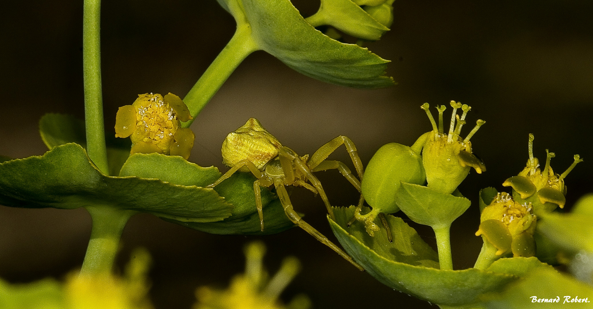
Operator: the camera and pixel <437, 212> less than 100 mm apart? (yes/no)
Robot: Yes
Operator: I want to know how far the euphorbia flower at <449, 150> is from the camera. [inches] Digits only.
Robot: 2.6
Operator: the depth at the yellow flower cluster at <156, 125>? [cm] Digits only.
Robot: 7.3
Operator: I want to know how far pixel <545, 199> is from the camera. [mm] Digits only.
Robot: 67
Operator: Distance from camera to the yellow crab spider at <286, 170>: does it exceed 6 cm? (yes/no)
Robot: Yes
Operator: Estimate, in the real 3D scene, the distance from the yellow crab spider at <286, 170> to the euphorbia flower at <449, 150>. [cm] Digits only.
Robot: 2.0
